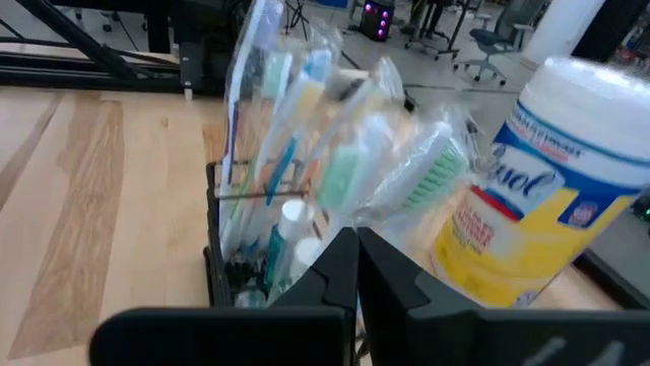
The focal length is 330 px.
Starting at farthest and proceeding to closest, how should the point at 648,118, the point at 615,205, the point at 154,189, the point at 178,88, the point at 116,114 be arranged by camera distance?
the point at 178,88 → the point at 116,114 → the point at 154,189 → the point at 615,205 → the point at 648,118

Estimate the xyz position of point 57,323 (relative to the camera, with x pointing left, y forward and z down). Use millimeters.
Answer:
(187, 227, 98)

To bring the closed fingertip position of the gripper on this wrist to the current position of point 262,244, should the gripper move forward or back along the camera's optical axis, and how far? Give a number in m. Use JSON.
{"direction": "forward", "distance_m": 0.134}

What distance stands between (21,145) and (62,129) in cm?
4.6

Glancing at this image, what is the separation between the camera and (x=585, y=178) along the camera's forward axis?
218mm

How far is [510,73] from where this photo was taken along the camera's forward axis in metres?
4.920

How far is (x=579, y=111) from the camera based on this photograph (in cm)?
21.0

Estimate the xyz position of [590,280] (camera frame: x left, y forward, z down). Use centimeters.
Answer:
(-31.0, 37.9, 11.2)

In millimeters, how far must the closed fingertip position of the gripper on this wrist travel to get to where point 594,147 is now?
195

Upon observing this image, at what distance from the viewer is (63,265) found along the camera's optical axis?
0.262 meters

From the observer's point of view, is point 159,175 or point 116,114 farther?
point 116,114

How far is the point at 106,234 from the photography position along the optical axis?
0.961ft

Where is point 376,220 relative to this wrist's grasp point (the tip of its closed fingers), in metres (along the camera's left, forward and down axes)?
(-0.009, 0.018, -0.005)

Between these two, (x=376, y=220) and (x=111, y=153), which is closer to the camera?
(x=376, y=220)

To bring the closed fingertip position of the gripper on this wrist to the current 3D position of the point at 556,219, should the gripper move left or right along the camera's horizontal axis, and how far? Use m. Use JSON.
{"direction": "right", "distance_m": 0.159}

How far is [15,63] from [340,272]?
24.59 inches

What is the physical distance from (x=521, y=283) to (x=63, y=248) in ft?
1.276

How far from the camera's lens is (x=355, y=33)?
15.872 feet

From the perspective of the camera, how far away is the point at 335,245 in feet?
0.290

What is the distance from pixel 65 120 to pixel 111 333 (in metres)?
0.494

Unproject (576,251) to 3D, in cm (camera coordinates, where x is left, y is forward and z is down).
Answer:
(-19.7, 25.5, 5.3)

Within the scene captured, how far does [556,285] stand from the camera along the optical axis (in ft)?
1.193

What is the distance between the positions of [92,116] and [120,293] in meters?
0.290

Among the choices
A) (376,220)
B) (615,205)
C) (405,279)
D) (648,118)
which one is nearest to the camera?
(405,279)

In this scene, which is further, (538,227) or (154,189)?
(154,189)

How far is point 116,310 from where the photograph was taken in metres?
0.242

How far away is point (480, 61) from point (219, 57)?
5.013m
